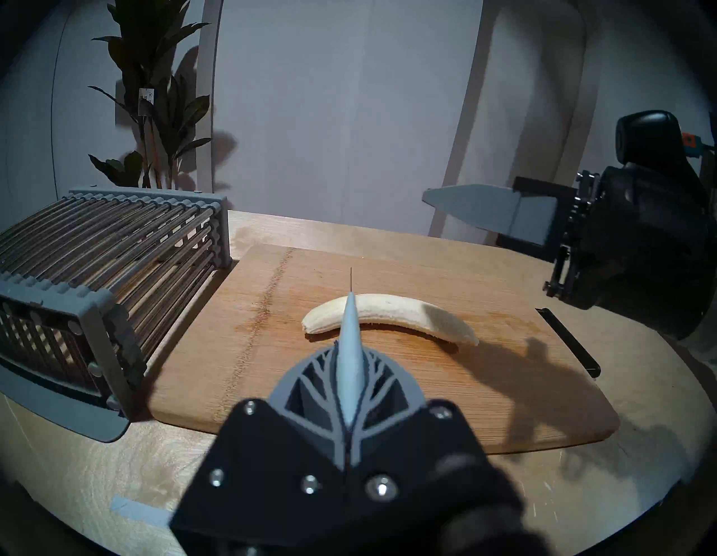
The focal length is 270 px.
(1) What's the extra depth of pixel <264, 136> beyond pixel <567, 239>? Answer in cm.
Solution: 132.0 cm.
